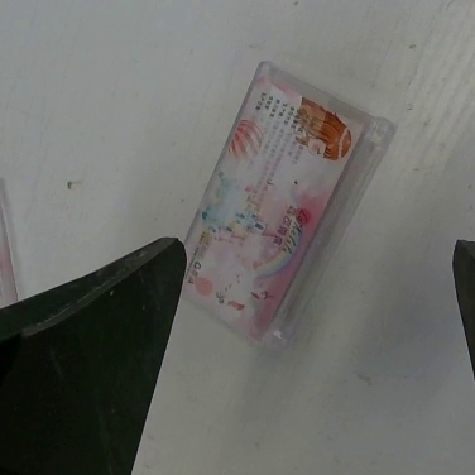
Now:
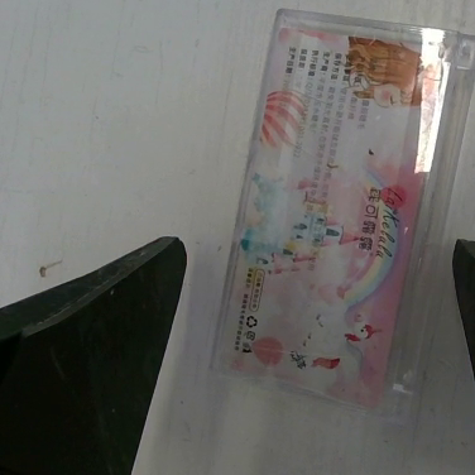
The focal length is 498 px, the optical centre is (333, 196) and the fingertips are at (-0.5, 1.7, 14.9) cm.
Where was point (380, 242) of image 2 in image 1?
[287, 242]
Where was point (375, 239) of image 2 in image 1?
[284, 239]
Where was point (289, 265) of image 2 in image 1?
[228, 238]
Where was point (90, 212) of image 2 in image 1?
[107, 157]
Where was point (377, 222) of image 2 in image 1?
[288, 229]
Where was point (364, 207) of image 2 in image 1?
[282, 217]
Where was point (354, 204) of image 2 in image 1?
[277, 212]
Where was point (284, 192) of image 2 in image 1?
[236, 190]
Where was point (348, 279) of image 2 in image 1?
[261, 259]
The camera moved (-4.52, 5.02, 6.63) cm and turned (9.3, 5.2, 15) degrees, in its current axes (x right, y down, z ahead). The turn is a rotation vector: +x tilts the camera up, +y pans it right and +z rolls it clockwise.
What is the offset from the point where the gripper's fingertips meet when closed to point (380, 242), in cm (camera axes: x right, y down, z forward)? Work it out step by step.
In image 1: (287, 242)
Lens distortion: small
Corrected for the turn = (287, 242) rotated by (-9.3, -5.2, -15) degrees = (264, 343)
Shift in x = 264 - 380 = -116 px
Pixels from centre = 264 - 333 = -69 px
Depth = (focal length * move right - pixels from centre * move ahead) / shift = (498 * (-4.52) - (-69) * 6.63) / (-116) = (-2250.96 - (-457.47)) / (-116) = -1793.49 / (-116) = 15.5 cm
Right of the camera = (x - centre x) * depth / focal length = (380 - 333) * 15.5 / 498 = 1.5 cm
Down from the camera = (y - centre y) * depth / focal length = (242 - 196) * 15.5 / 498 = 1.4 cm
Offset = (right, down, depth) - fingertips = (1.5, 1.4, 15.5) - (-0.5, 1.7, 14.9) = (2.0, -0.3, 0.6) cm
Between the fingers? maybe
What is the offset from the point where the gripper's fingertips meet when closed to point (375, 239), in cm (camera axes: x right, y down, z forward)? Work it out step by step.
In image 1: (284, 239)
Lens distortion: small
Corrected for the turn = (284, 239) rotated by (-9.3, -5.2, -15) degrees = (260, 340)
Shift in x = 260 - 375 = -115 px
Pixels from centre = 260 - 333 = -73 px
Depth = (focal length * move right - pixels from centre * move ahead) / shift = (498 * (-4.52) - (-73) * 6.63) / (-115) = (-2250.96 - (-483.99)) / (-115) = -1766.97 / (-115) = 15.4 cm
Right of the camera = (x - centre x) * depth / focal length = (375 - 333) * 15.4 / 498 = 1.3 cm
Down from the camera = (y - centre y) * depth / focal length = (239 - 196) * 15.4 / 498 = 1.3 cm
Offset = (right, down, depth) - fingertips = (1.3, 1.3, 15.4) - (-0.5, 1.7, 14.9) = (1.8, -0.4, 0.5) cm
Between the fingers? maybe
